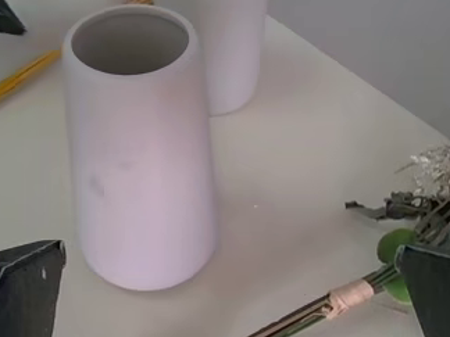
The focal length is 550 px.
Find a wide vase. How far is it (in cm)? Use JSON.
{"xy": [140, 150], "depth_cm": 23.5}
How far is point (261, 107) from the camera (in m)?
0.411
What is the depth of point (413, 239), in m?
0.286
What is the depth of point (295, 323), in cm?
28.0
